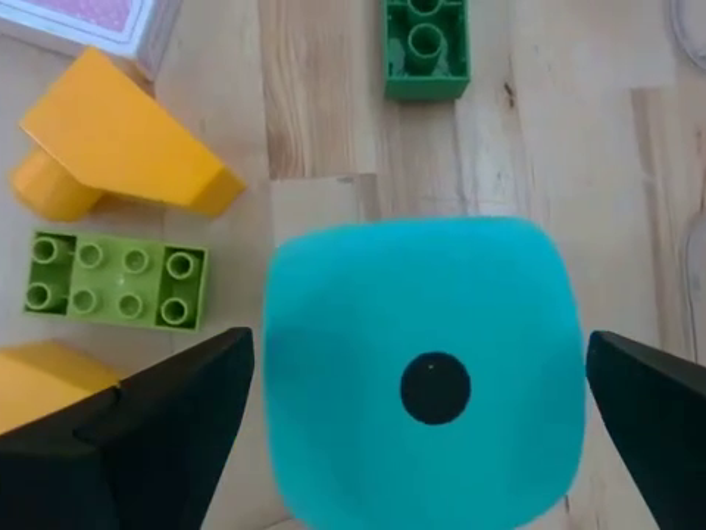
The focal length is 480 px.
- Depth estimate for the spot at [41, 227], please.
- about 19.8 cm
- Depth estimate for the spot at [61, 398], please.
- about 16.3 cm
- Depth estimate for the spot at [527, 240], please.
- about 10.3 cm
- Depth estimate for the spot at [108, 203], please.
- about 19.6 cm
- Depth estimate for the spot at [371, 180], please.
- about 19.6 cm
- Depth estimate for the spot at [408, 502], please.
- about 10.1 cm
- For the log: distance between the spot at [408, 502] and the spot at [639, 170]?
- about 17.0 cm
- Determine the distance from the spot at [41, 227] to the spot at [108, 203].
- about 2.8 cm
